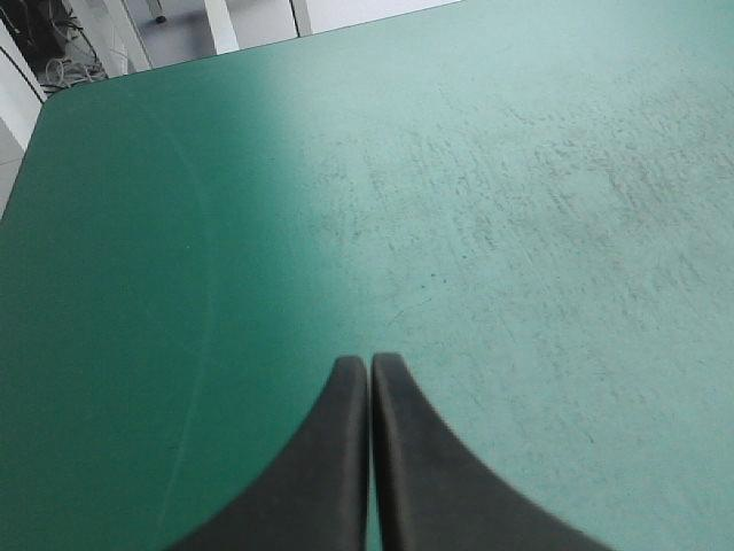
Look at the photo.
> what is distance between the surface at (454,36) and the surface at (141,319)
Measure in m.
about 0.478 m
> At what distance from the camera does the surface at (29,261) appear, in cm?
about 50.4 cm
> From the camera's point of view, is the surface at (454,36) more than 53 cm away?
yes
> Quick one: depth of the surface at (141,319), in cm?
about 44.2 cm
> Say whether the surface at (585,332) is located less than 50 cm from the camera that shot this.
yes
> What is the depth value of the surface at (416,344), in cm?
about 39.4 cm
